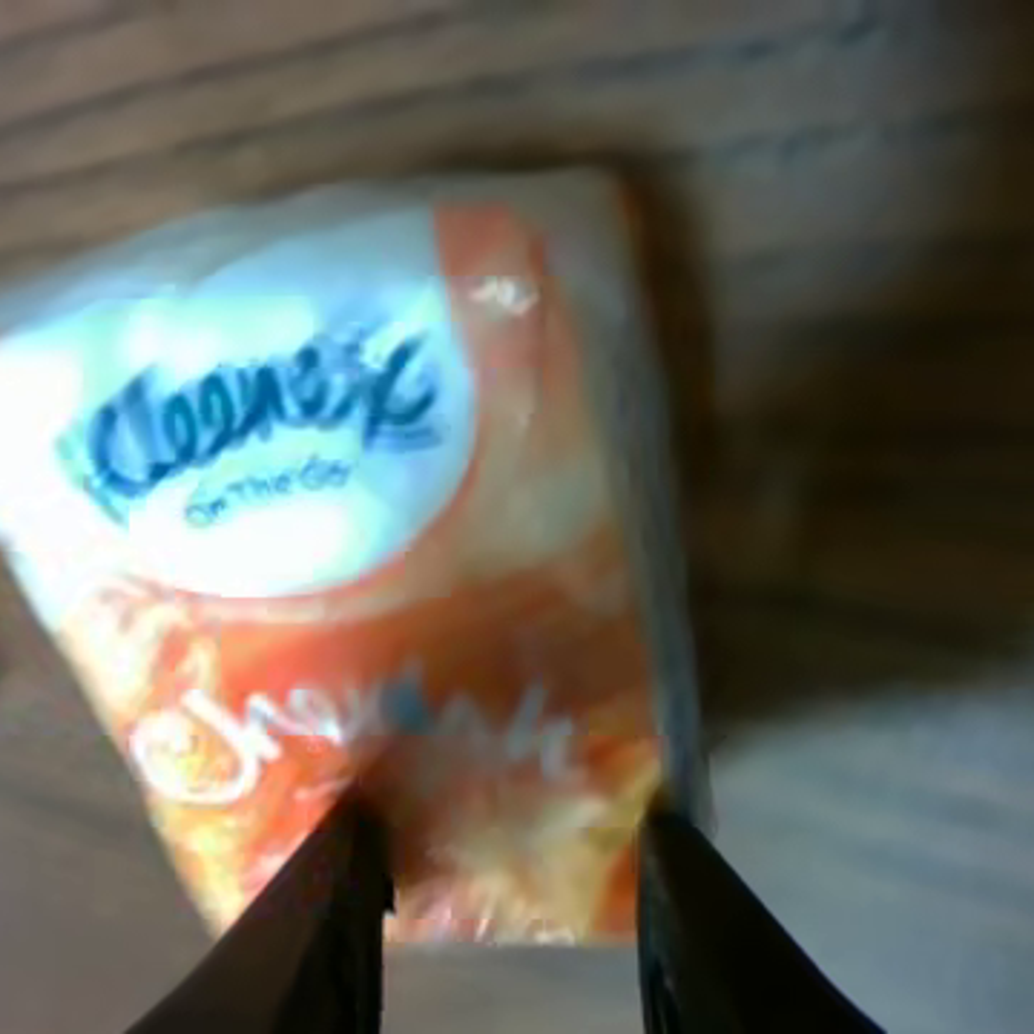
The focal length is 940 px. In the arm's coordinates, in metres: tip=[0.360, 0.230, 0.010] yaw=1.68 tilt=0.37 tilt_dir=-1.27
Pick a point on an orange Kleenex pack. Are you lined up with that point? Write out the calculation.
Orange Kleenex pack: at (317, 578)
Where the gripper would land: (532, 855)
Offset right in the image ≈ -0.015 m
Offset up in the image ≈ 0.035 m
Image right, in the arm's axes = (cos(yaw), sin(yaw)) = (cos(1.68), sin(1.68)) = (-0.109, 0.994)
Image up, in the arm's axes = (-sin(yaw), cos(yaw)) = (-0.994, -0.109)
Move = offset right × image right + offset up × image up = -0.015 × (-0.109, 0.994) + 0.035 × (-0.994, -0.109) = (-0.033, -0.019) m
New position = tip + move = (0.360, 0.230) + (-0.033, -0.019) = (0.327, 0.211) m
Distance to move = √((-0.033)² + (-0.019)²) = 0.038 m
Lined up (within 0.02 m)? 0.038 ≥ 0.02, so no
